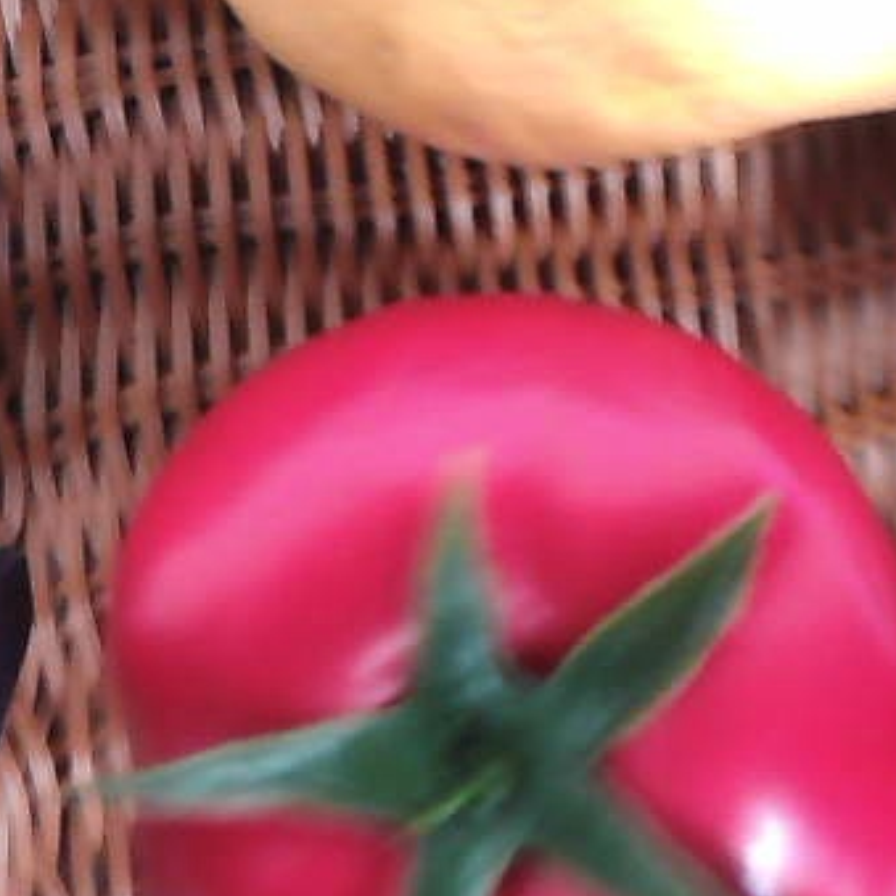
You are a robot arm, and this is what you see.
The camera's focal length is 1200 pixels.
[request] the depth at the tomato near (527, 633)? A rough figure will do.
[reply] Close to 10 cm.
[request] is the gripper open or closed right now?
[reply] Can't tell, gripper isn't in view
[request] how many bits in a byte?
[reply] 8 bits
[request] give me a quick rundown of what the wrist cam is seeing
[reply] A shiny pinkish-red tomato with a green leafy top fills much of the view, sitting on brown woven wicker. A smooth yellow-orange object is partly visible at the top, and a bit of something dark shows at the left edge. The image is somewhat blurry.
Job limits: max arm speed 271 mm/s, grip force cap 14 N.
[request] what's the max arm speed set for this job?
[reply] 271 mm/s
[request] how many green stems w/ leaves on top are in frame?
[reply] One
